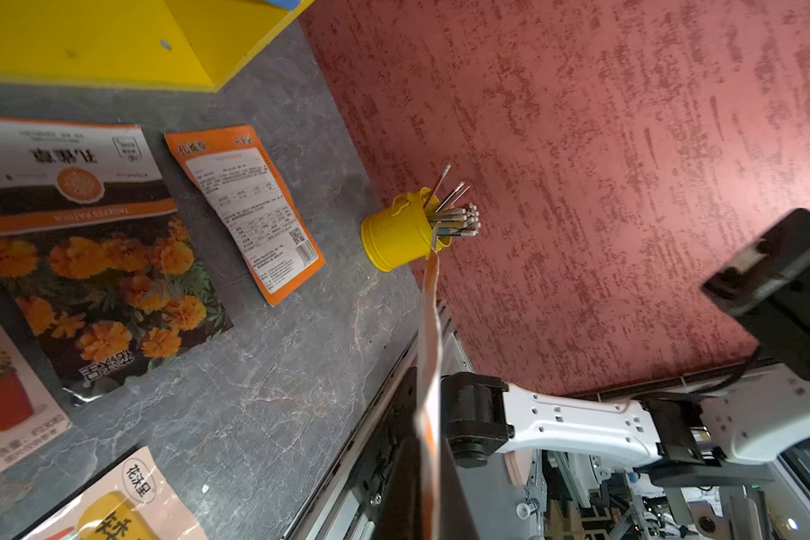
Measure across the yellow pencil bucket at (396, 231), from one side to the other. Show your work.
Physical size ≈ 8.5 cm
Opposite edges: (391, 205), (413, 259)
Apparent size = √((413 − 391)² + (259 − 205)²) = 58 px
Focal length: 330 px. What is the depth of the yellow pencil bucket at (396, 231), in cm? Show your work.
Distance from the camera = focal length × physical size / apparent size = 330 × 8.5 / 58 = 48.4 cm
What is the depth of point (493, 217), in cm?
63.5
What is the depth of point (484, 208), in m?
0.636
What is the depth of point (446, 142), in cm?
61.9
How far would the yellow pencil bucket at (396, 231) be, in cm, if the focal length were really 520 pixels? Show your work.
Distance from the camera = focal length × physical size / apparent size = 520 × 8.5 / 58 = 76.2 cm
